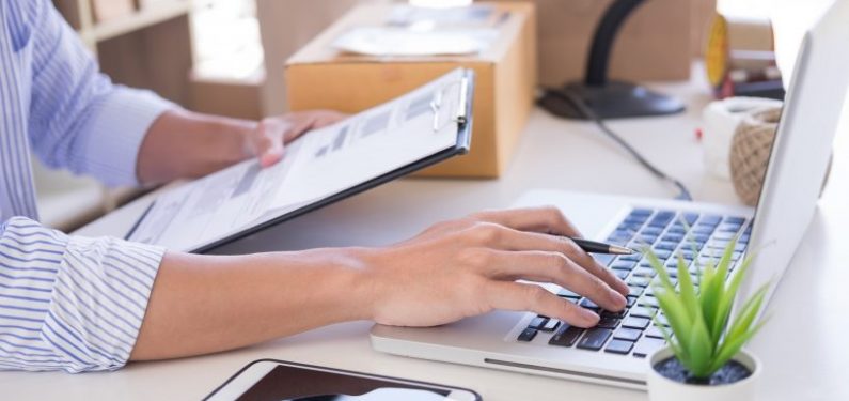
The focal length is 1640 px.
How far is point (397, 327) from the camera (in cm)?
106.5
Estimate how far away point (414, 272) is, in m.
1.069
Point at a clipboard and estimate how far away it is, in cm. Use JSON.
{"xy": [383, 178], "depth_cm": 112.8}
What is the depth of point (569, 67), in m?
1.759
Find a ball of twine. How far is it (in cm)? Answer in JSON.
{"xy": [753, 152], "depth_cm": 127.9}
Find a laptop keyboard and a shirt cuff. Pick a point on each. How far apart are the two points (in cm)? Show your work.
Laptop keyboard: at (641, 277), depth ≈ 111.8 cm
Shirt cuff: at (100, 302), depth ≈ 106.2 cm
Offset in the image plane ≈ 35.9 cm
Depth offset = 111.8 − 106.2 = 5.6 cm
Distance = √(offset in the image plane² + depth offset²) = √(35.9² + 5.6²) = 36.3 cm
